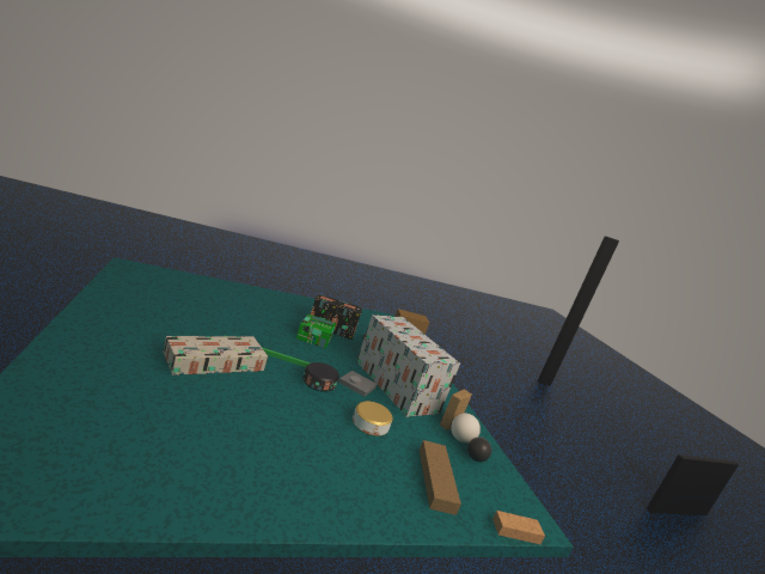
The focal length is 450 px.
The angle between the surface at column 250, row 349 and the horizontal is 1 degree.
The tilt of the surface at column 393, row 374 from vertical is 0 degrees.
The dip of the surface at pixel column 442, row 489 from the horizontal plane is 0 degrees.
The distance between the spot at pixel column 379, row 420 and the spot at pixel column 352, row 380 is 182 millimetres.
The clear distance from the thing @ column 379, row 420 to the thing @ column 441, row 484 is 77 millimetres.
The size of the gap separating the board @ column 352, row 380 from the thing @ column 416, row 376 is 15 millimetres.
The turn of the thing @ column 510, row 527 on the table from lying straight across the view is 3 degrees.
